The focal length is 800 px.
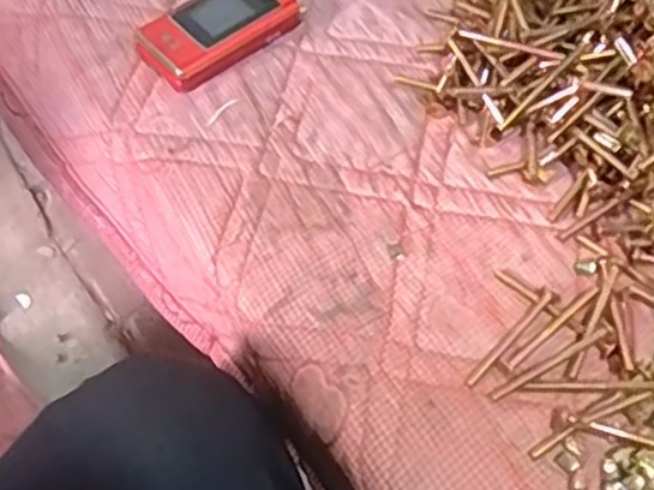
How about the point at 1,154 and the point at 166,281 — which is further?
the point at 1,154

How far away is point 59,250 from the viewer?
974mm

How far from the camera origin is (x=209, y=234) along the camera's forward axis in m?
0.44

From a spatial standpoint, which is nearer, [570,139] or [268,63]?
[570,139]

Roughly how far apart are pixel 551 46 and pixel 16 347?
28.19 inches

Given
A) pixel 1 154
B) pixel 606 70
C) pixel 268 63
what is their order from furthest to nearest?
pixel 1 154 → pixel 268 63 → pixel 606 70

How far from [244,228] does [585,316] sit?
188 millimetres

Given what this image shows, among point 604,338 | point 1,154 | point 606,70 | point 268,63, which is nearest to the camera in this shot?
point 604,338

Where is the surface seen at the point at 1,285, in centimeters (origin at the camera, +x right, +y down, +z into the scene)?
(-39.3, 4.8, 95.3)

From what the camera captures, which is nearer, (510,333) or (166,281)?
(510,333)

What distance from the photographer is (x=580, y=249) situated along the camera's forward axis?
0.44 m

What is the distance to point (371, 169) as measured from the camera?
470 millimetres

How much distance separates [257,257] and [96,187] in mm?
142

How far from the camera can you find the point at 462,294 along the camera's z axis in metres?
0.43

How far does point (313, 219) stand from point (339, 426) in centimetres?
12.0

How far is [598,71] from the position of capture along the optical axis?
0.46m

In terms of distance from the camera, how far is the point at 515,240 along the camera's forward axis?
44.6cm

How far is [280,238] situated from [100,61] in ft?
0.60

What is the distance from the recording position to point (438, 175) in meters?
0.47

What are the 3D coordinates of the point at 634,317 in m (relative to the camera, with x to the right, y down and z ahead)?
(0.159, 0.037, 0.417)

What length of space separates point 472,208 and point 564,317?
0.271 ft

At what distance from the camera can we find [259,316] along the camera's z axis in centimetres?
42.2

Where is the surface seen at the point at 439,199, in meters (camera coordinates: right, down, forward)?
(0.065, -0.026, 0.462)
